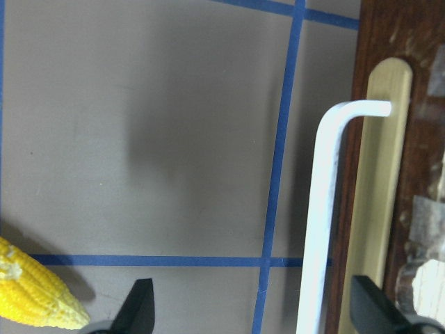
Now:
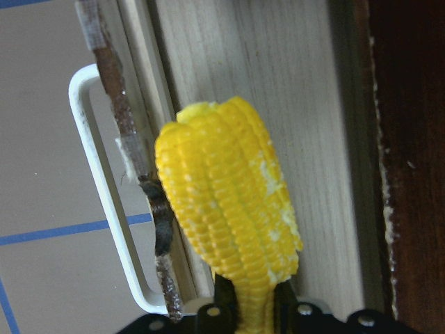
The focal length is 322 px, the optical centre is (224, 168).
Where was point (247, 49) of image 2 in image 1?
out of view
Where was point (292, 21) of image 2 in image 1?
out of view
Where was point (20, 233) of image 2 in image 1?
[50, 253]
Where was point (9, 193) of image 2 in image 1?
[55, 200]
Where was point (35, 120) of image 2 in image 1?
[122, 121]
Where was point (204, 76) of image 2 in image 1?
hidden
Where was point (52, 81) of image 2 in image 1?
[159, 83]
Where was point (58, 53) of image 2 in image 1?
[177, 55]
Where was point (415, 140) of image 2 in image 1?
out of view
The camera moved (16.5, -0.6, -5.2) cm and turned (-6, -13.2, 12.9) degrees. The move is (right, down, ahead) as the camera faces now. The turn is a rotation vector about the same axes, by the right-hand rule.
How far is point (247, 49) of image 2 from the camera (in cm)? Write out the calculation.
In image 1: out of view, so can't triangulate
Depth ~ 21.0 cm
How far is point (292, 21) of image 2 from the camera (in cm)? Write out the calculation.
In image 1: out of view, so can't triangulate
Depth ~ 20.7 cm
